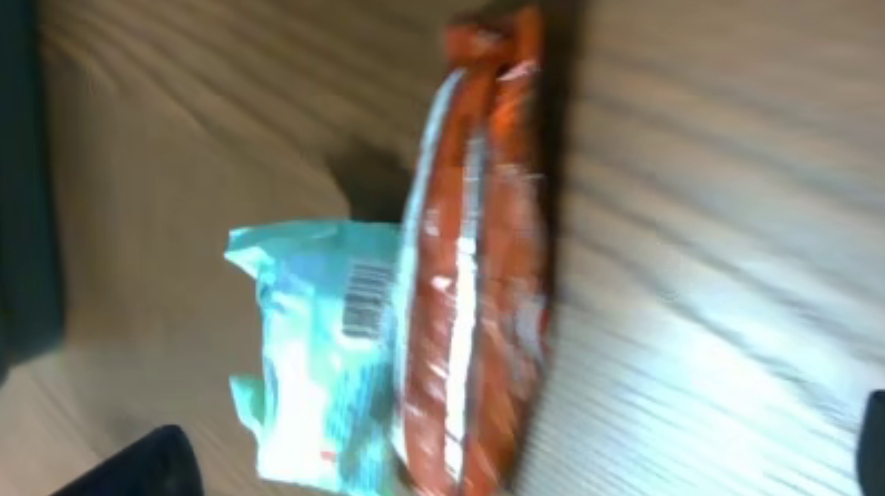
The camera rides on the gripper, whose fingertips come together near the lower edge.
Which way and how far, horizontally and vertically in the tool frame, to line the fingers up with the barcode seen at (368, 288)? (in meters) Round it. Left by 0.04 m; down by 0.04 m.
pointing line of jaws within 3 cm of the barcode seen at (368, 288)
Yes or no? No.
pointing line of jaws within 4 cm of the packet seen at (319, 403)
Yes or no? No.
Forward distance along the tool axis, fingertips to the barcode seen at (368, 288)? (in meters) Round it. 0.12 m.
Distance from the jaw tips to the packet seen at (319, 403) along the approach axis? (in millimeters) 111 mm.
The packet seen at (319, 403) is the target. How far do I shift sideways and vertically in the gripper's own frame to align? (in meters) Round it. Left by 0.06 m; down by 0.08 m.
